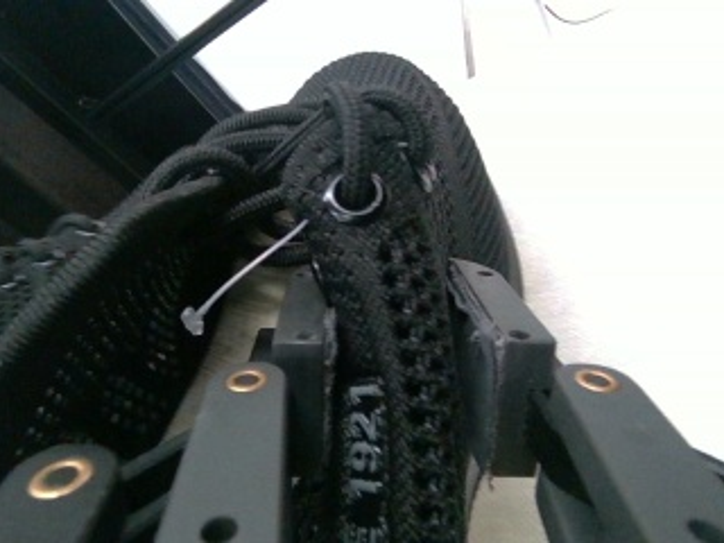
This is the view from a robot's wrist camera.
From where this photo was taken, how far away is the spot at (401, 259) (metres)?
About 0.091 metres from the camera.

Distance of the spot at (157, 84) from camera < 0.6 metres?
no

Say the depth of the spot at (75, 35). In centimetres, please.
125.1 centimetres, roughly.

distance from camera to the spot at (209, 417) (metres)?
It's 0.067 metres away.

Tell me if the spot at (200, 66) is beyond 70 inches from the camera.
no

